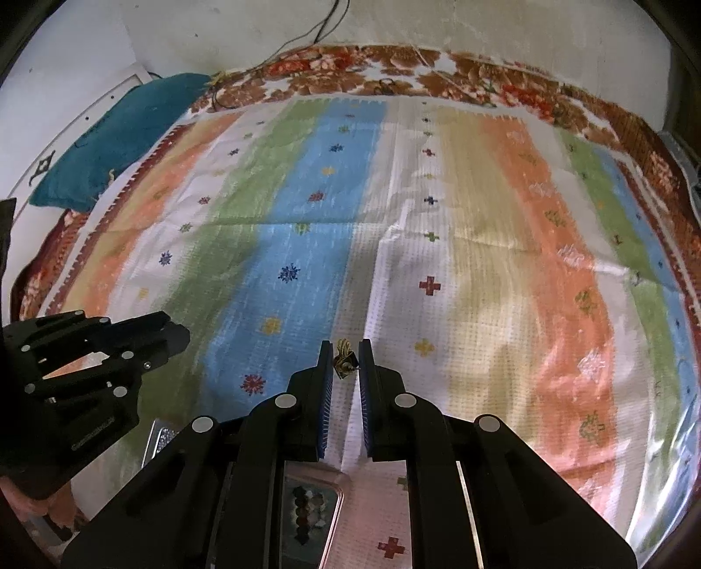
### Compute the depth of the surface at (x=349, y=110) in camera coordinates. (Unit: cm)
44.5 centimeters.

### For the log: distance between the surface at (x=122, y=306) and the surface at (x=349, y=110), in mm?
508 millimeters.

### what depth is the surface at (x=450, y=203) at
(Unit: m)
0.291 meters.

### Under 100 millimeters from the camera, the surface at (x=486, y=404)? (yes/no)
No.

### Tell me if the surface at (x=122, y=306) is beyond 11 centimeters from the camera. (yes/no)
Yes.

